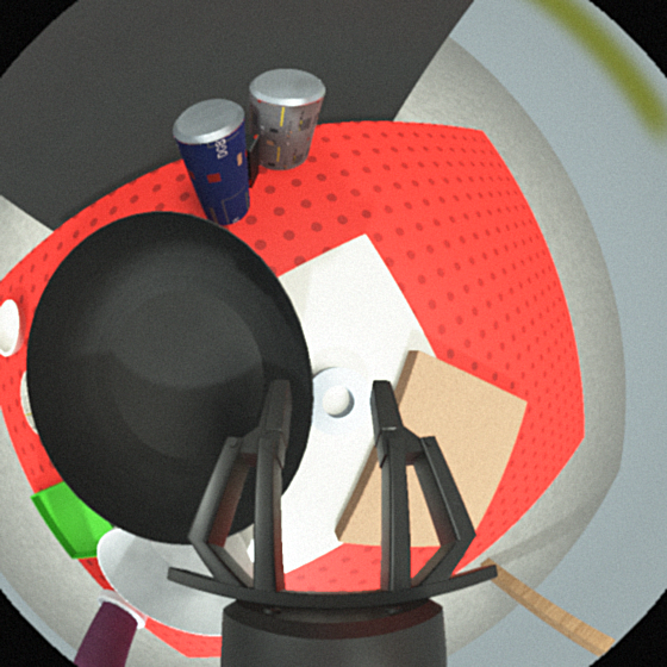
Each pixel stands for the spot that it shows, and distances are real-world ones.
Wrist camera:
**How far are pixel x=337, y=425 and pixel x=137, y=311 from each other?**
Approximately 24 cm

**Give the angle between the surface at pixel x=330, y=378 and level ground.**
Approximately 1 deg

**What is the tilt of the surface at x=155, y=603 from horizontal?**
Approximately 79 deg

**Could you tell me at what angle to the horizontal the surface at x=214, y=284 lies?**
Approximately 54 deg

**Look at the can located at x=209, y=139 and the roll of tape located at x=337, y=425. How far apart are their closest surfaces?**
Approximately 18 cm

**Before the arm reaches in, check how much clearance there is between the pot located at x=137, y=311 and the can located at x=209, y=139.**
Approximately 4 cm

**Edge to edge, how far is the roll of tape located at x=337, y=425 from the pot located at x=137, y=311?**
Approximately 2 cm

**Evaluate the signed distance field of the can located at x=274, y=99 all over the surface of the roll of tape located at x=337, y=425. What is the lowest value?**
Approximately 23 cm

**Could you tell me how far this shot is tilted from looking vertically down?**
Approximately 14 deg

